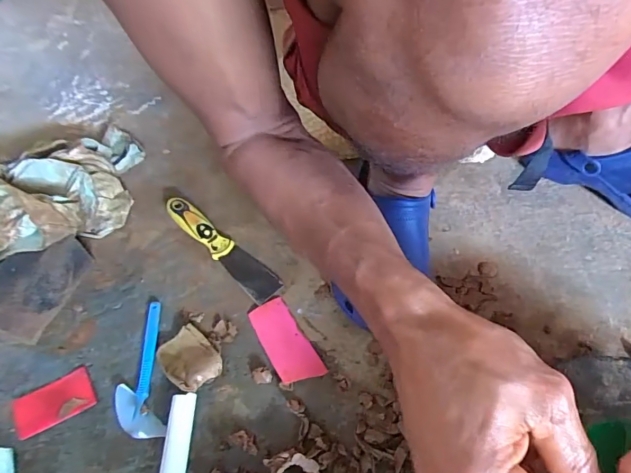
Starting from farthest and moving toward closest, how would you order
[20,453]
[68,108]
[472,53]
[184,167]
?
[68,108] → [184,167] → [20,453] → [472,53]

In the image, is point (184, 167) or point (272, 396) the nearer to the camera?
point (272, 396)

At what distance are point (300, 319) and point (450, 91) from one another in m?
0.372

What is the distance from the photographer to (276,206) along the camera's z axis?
1.034 feet

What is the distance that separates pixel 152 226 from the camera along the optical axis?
1.901 feet

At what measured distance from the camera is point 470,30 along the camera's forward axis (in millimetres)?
125

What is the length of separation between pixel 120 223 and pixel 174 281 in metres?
0.119

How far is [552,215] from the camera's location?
1.777ft

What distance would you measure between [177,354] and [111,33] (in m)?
0.673

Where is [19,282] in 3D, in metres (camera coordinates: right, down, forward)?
(-0.301, 0.051, 0.469)

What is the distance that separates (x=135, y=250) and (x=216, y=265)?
0.110 meters

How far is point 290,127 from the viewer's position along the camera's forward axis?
14.07 inches

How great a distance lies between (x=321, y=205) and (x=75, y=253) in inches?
14.46

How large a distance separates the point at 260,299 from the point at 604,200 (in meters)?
0.476

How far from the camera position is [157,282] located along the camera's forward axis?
52.8 centimetres

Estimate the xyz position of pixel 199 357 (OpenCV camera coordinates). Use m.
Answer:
(-0.121, 0.131, 0.450)

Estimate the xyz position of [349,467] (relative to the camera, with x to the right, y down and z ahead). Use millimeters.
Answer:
(33, 223, 377)

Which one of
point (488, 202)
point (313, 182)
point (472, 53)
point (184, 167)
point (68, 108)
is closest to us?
point (472, 53)

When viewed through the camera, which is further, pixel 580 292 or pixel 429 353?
pixel 580 292

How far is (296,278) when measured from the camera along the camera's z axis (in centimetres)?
51.5

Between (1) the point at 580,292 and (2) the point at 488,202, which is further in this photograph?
(2) the point at 488,202

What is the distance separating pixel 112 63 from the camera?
801mm

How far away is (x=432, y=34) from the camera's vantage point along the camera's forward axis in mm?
135
